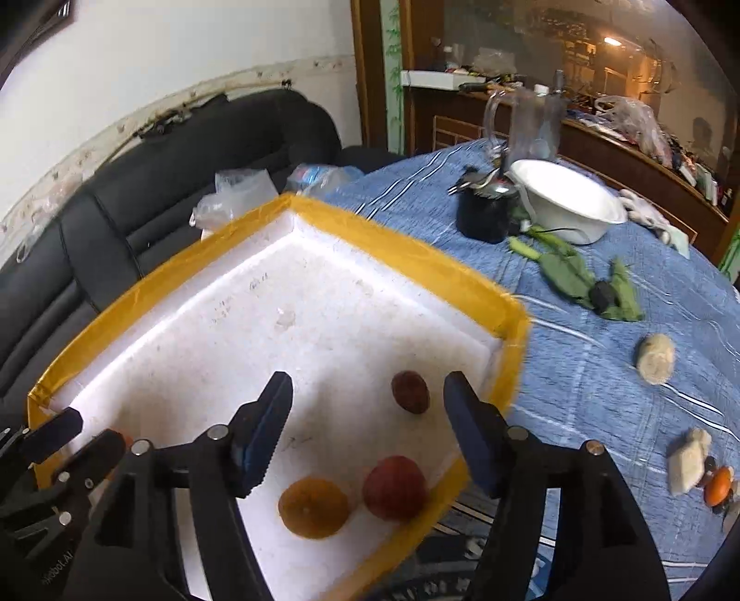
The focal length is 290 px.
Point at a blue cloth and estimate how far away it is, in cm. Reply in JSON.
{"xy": [582, 389], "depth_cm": 14.8}
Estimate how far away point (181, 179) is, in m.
0.665
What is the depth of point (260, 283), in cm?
22.0
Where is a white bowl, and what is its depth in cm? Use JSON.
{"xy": [551, 186], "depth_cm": 28.4}
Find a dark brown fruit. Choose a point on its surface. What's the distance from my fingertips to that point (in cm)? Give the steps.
Where the fingertips would meet: pixel (368, 383), depth: about 12.9 cm
Dark brown fruit: pixel (410, 389), depth: about 15.4 cm
Forward = object depth - fingertip depth = 15.4 - 12.9 = 2.5 cm
Right of the fingertips: about 2.3 cm
Down from the fingertips: about 1.0 cm
Total distance = sqrt(forward^2 + right^2 + down^2) = sqrt(2.5^2 + 2.3^2 + 1.0^2) = 3.5 cm
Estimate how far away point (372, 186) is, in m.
0.339
